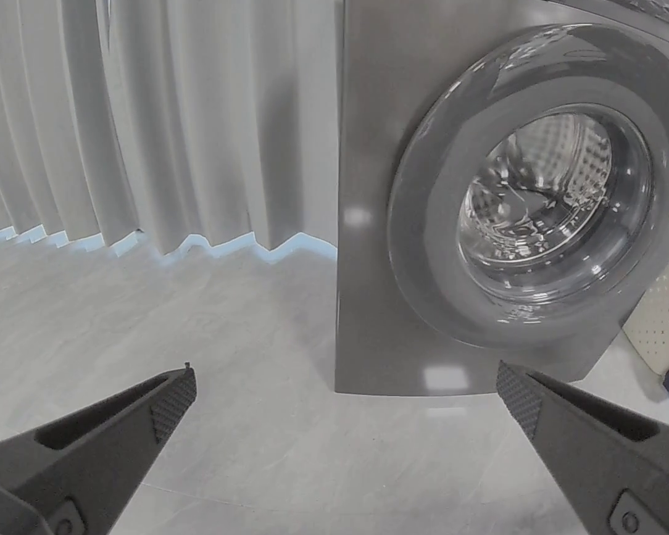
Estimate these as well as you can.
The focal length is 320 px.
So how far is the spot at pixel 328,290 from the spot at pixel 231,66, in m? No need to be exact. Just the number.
0.69
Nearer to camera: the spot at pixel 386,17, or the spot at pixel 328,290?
spot at pixel 386,17
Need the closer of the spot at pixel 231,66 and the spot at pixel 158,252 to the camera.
spot at pixel 231,66
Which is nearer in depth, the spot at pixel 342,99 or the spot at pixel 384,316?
spot at pixel 342,99
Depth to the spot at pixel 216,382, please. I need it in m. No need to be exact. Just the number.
0.70
